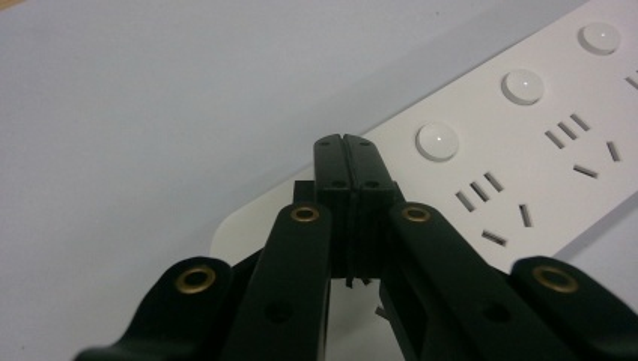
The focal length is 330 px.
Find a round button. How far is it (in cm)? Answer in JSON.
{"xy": [437, 139], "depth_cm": 11.4}
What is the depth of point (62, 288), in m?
0.13
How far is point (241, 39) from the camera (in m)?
0.17
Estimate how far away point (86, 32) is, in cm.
17.8
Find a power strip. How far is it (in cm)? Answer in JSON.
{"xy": [510, 151], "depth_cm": 11.4}
